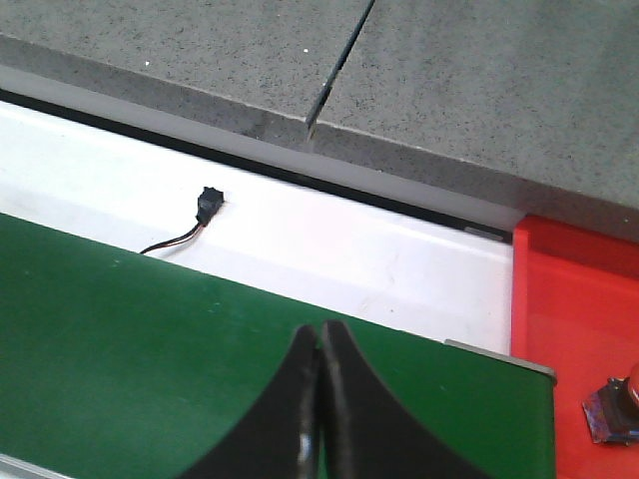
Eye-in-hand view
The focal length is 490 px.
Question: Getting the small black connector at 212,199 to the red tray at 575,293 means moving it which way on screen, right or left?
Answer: right

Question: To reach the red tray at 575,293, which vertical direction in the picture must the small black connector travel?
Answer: down

